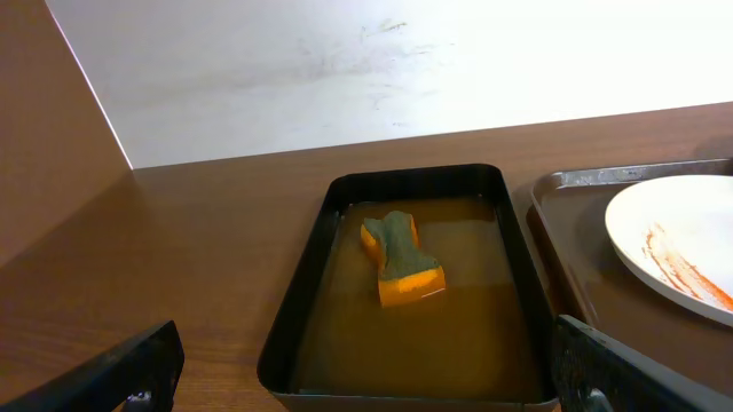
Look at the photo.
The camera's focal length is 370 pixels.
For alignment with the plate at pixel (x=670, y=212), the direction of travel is right.
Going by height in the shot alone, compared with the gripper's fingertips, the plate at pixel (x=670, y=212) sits higher.
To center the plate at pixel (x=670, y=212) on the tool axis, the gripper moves 28.7 centimeters right and 8.6 centimeters down.
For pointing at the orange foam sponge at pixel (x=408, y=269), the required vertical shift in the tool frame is down.
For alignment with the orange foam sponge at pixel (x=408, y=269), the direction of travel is right.
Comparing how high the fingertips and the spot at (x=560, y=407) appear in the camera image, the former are higher.
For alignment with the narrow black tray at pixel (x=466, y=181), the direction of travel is right.
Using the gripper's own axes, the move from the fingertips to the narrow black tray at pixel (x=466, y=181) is 11.1 centimeters right, 8.7 centimeters down and 31.9 centimeters forward.
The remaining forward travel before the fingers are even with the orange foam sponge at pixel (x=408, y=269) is 19.0 centimeters.
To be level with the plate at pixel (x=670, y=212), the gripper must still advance 24.1 centimeters.
